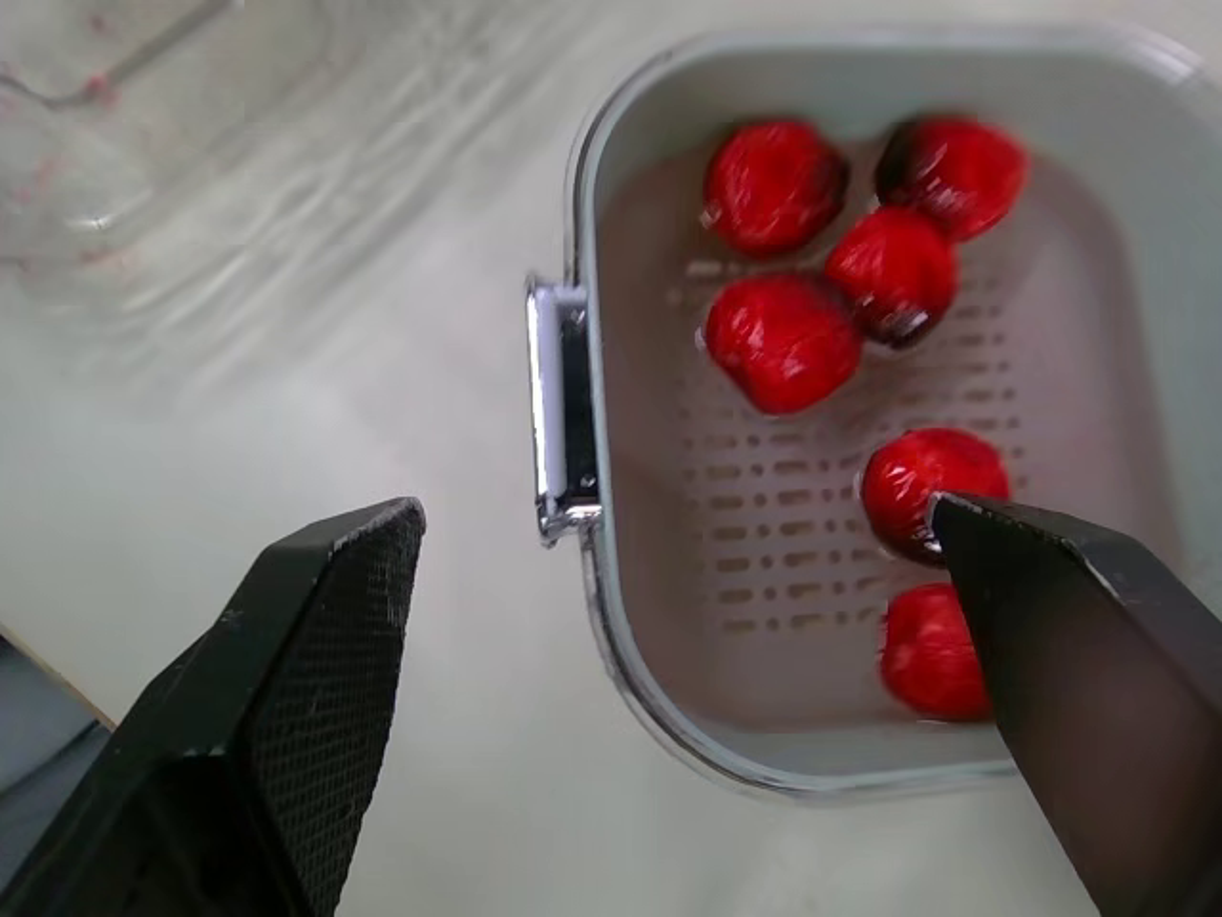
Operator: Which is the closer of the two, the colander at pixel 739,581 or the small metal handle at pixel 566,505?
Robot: small metal handle
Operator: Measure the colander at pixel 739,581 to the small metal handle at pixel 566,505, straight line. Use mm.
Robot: 67
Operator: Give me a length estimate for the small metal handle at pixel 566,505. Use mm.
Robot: 44
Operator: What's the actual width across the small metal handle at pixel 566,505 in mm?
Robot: 11
